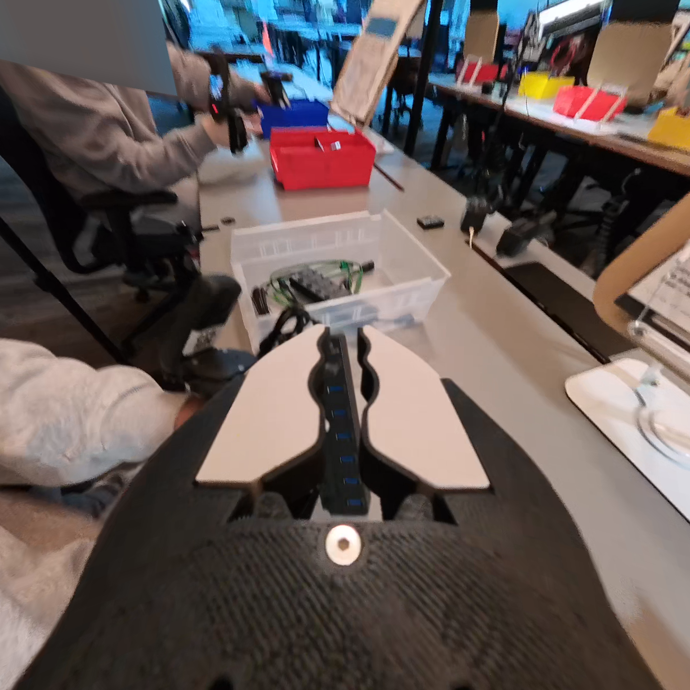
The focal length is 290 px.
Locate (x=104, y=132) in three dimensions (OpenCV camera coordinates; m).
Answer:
(-0.586, -0.518, 0.704)

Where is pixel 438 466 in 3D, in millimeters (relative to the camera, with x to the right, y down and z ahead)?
(22, 29, 68)

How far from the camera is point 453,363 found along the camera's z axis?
17.37 inches

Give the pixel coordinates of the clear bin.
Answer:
(417, 299)

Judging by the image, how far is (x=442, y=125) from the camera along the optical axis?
2.760 meters

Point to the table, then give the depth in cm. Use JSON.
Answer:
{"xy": [486, 355], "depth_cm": 45.5}

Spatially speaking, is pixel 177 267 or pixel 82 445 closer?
pixel 82 445

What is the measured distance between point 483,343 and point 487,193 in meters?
2.581

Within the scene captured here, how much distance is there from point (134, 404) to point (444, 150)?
365.9 centimetres

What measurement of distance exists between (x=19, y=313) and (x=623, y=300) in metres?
2.265

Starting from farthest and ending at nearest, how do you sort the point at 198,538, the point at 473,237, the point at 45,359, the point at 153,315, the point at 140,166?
the point at 153,315, the point at 140,166, the point at 473,237, the point at 45,359, the point at 198,538

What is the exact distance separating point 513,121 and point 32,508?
259.4 cm

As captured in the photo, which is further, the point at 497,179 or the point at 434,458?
the point at 497,179

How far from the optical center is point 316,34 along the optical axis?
450.8 cm

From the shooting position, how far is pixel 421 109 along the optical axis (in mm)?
1353

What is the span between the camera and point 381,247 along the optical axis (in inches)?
22.59

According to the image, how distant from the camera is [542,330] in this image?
495 mm

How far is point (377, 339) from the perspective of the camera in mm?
116

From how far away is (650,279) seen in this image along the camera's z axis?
0.300m
